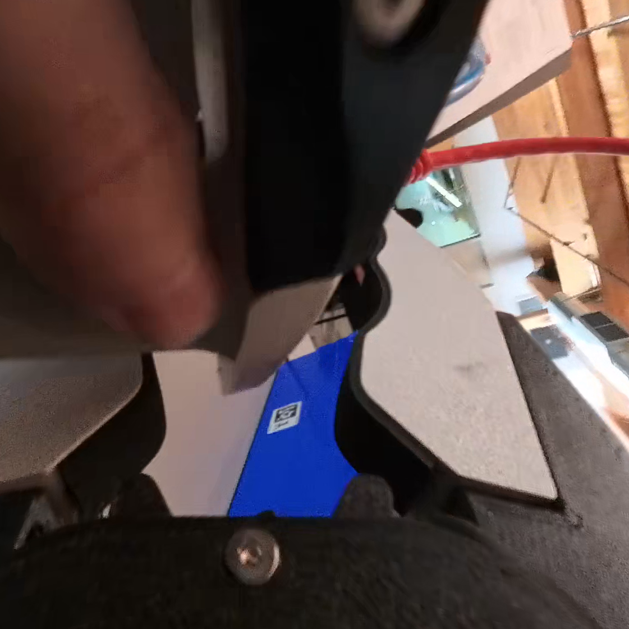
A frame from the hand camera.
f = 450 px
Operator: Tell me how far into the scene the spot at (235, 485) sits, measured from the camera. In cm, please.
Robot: 37.2 centimetres
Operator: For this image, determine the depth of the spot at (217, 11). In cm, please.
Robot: 3.7 centimetres
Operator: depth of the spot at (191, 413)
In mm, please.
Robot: 331 millimetres
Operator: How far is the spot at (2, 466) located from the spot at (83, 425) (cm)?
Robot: 1.1 centimetres
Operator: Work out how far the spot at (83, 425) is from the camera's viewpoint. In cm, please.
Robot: 6.7 centimetres
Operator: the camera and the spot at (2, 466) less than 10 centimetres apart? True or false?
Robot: True
